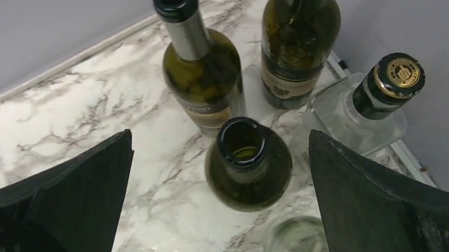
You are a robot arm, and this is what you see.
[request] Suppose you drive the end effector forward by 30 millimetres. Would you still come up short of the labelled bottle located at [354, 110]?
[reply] Yes
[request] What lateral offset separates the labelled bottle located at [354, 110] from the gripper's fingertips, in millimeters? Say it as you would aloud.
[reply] Ninety-seven millimetres to the right
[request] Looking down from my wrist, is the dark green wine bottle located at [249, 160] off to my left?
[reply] No
